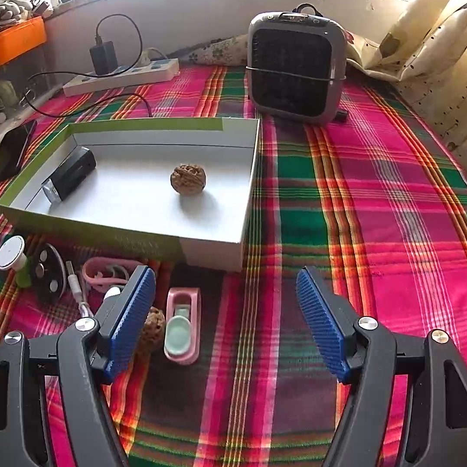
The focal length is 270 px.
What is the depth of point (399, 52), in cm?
36.8
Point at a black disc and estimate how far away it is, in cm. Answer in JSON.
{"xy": [46, 270], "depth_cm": 16.6}
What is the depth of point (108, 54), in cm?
44.7
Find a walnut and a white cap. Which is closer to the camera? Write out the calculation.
Walnut: at (187, 179), depth ≈ 22.0 cm
White cap: at (11, 253), depth ≈ 16.1 cm
Comparison: 16.1 < 22.0
Answer: white cap
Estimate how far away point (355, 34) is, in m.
0.430
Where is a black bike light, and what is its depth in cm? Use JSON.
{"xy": [70, 174], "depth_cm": 24.1}
